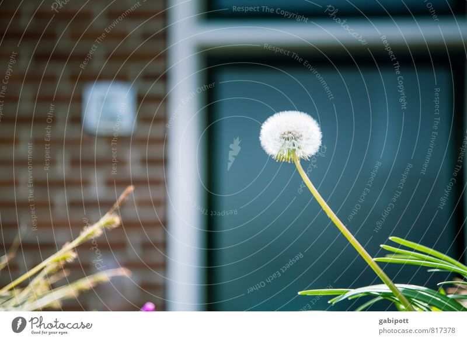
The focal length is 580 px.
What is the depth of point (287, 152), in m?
0.418
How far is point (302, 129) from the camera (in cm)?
42.5
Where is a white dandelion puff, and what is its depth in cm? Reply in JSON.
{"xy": [290, 135], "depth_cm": 42.4}
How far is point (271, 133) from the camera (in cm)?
42.7
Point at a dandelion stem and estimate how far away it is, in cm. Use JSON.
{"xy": [352, 238], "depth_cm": 39.4}
